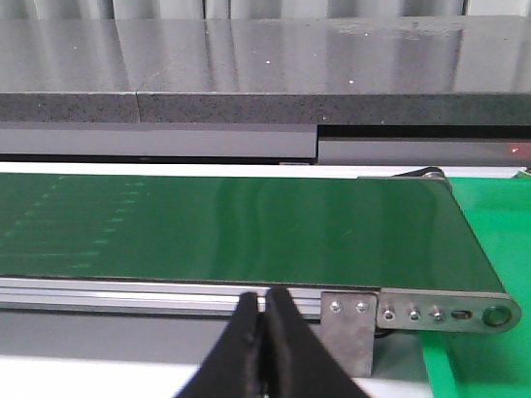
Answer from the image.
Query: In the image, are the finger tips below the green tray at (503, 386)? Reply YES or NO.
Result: NO
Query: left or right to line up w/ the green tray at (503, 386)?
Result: right
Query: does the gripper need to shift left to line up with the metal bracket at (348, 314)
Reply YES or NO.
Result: NO
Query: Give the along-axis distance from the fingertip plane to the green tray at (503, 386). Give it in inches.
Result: 5.2 in
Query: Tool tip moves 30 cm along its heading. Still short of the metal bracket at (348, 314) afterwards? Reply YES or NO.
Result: NO
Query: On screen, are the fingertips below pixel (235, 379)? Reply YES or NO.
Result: NO
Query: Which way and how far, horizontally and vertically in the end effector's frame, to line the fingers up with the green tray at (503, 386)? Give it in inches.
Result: right 5.7 in, down 5.5 in
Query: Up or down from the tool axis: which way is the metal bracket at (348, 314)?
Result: down
